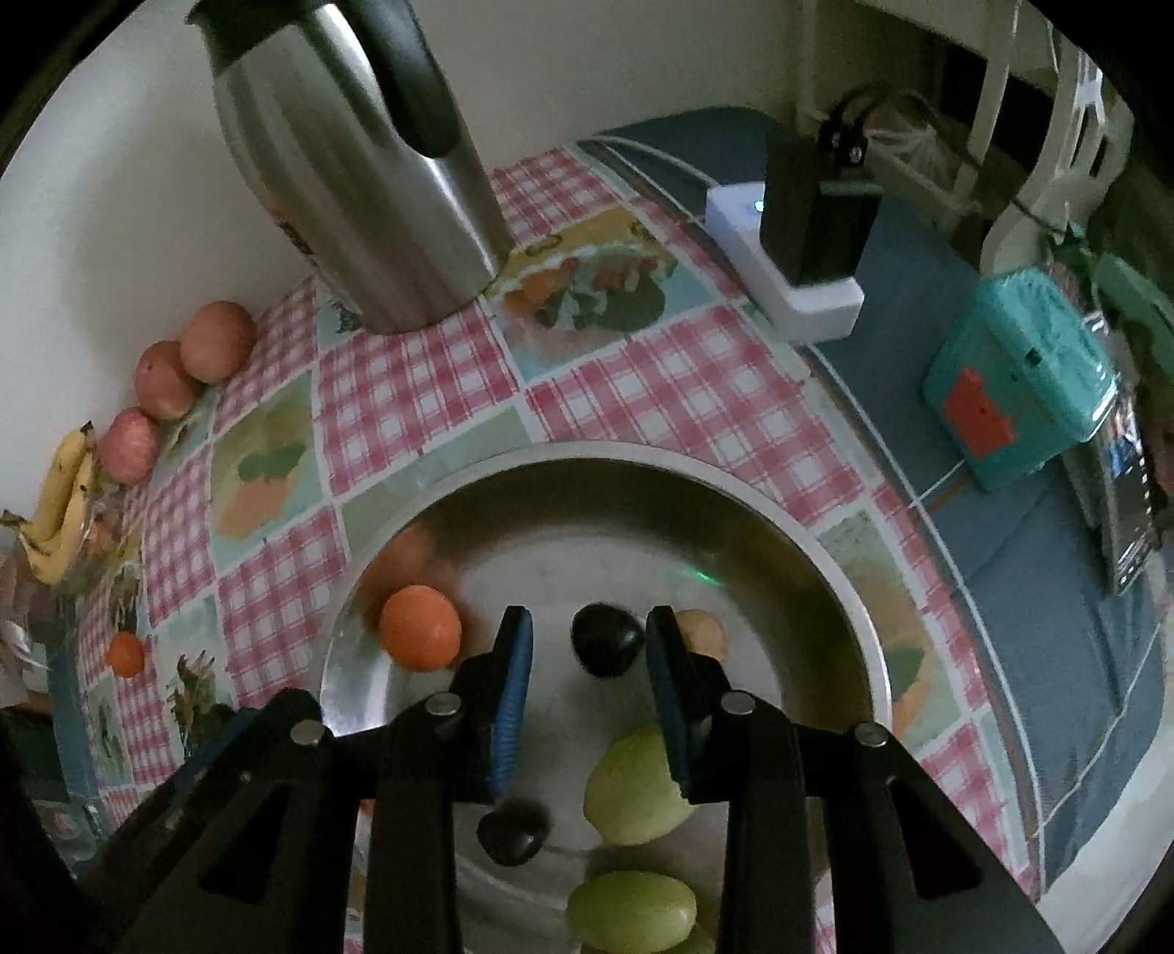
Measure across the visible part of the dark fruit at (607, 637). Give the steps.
Physical size ≈ 2.8 cm
Edges: (607, 603), (607, 679)
Apparent size = 679 - 603 = 76 px
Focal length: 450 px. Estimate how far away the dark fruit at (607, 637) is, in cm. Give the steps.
Distance = focal length · physical size / apparent size = 450 · 2.8 / 76 = 16.6 cm
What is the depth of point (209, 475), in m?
0.25
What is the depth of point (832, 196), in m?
0.13
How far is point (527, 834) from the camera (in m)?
0.14
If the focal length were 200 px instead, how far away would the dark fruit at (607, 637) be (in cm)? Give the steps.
Distance = focal length · physical size / apparent size = 200 · 2.8 / 76 = 7.4 cm
